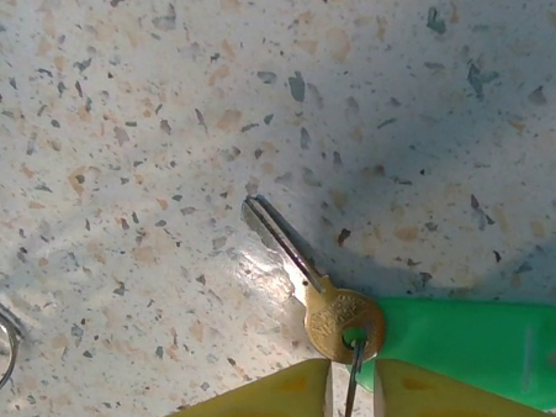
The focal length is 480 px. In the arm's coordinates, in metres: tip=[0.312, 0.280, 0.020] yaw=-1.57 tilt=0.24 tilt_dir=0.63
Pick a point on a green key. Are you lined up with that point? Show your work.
Green key: at (467, 350)
Spot straight below the gripper: (356, 368)
Offset right in the picture ≈ 0.022 m
Offset up in the picture ≈ 0.005 m
Picture right, in the arm's axes = (cos(yaw), sin(yaw)) = (cos(-1.57), sin(-1.57)) = (0.001, -1.000)
Picture up, in the arm's axes = (-sin(yaw), cos(yaw)) = (1.000, 0.001)
Move = offset right × picture right + offset up × picture up = 0.022 × (0.001, -1.000) + 0.005 × (1.000, 0.001) = (0.005, -0.022) m
Goal = tip + move = (0.312, 0.280) + (0.005, -0.022) = (0.317, 0.258) m
Length of the move = √(0.005² + (-0.022)²) = 0.023 m
Lined up (within 0.02 m)? 0.023 ≥ 0.02, so no
